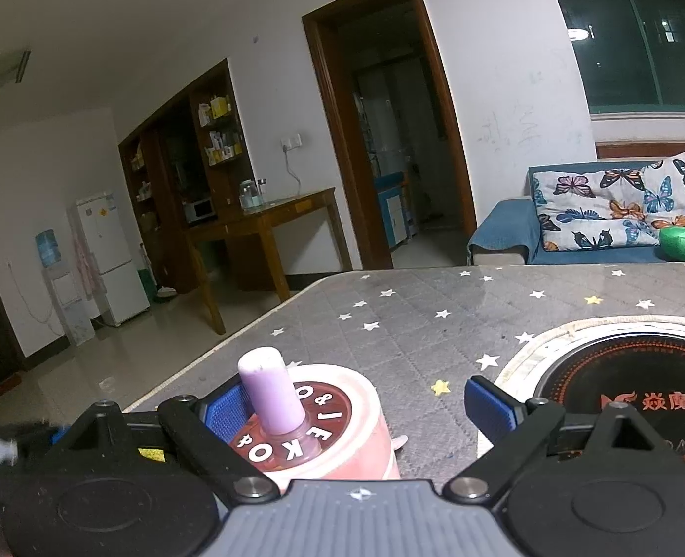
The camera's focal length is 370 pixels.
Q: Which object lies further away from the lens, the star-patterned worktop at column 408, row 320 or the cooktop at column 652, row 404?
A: In terms of distance to the camera, between the star-patterned worktop at column 408, row 320 and the cooktop at column 652, row 404 the larger belongs to the star-patterned worktop.
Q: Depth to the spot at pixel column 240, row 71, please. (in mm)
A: The distance between the lens and the spot at pixel column 240, row 71 is 2693mm.
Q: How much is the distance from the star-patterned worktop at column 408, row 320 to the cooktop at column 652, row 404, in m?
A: As the crow flies, the star-patterned worktop at column 408, row 320 to the cooktop at column 652, row 404 is 0.342m.
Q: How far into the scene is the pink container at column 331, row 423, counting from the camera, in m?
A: The pink container at column 331, row 423 appears at a camera distance of 0.138m.
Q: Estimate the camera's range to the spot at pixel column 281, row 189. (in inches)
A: From the lens, the spot at pixel column 281, row 189 is about 113.2in away.
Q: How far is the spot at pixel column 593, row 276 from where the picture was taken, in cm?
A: From the lens, the spot at pixel column 593, row 276 is about 47.1cm away.
